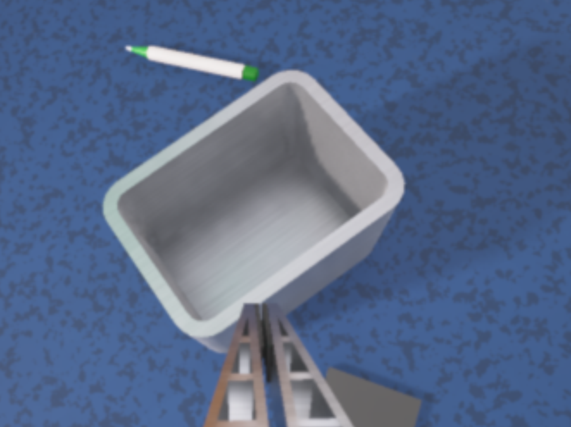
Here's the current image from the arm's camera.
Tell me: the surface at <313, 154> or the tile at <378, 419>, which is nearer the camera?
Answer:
tile at <378, 419>
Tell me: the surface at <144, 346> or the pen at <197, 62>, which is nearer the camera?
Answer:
surface at <144, 346>
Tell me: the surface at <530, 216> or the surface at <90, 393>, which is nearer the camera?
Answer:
surface at <90, 393>
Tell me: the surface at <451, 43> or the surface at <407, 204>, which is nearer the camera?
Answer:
surface at <407, 204>
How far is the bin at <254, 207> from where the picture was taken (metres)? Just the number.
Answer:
0.32
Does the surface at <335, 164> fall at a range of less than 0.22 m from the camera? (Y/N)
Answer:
N.
